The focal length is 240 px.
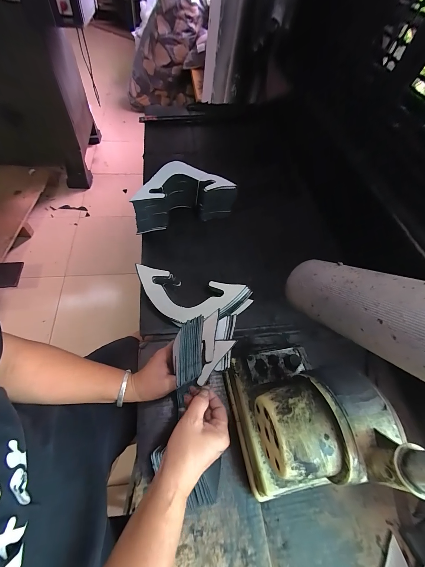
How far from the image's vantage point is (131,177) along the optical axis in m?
1.876

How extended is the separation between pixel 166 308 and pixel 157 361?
12.6 centimetres

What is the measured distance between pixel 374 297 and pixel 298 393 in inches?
7.21

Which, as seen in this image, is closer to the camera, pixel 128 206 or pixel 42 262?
pixel 42 262

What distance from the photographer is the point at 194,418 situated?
316 mm

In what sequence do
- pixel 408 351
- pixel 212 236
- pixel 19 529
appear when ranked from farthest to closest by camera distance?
pixel 212 236 → pixel 19 529 → pixel 408 351

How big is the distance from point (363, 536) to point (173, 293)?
518mm

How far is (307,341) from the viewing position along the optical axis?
1.804 feet

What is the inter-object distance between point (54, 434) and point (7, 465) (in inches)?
4.66

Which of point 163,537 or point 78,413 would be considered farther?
point 78,413

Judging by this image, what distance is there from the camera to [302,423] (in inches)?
11.34

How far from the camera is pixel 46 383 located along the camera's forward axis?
13.48 inches

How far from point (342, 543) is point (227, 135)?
49.30 inches

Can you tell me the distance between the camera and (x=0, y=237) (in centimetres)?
131.7

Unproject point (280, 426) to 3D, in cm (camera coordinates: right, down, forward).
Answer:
(7.6, 16.5, 28.9)

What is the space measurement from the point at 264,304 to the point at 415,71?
56.7 centimetres

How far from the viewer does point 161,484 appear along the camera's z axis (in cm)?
27.2

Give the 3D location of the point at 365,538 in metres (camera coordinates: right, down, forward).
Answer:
(0.231, 0.392, 0.399)

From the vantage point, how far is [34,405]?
1.128ft

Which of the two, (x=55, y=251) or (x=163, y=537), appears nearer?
(x=163, y=537)

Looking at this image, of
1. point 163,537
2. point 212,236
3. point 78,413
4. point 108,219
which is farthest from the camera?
point 108,219

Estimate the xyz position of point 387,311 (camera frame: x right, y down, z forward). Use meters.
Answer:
(0.118, 0.018, 0.173)

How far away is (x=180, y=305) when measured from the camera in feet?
1.684
